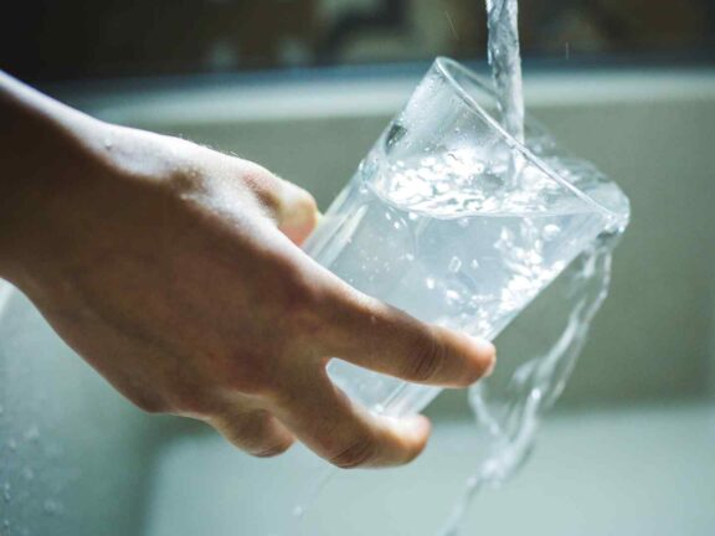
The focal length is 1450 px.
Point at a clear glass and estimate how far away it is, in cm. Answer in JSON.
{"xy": [457, 222], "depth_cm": 46.8}
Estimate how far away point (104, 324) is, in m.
0.42
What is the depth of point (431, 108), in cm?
46.0
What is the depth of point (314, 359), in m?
0.43
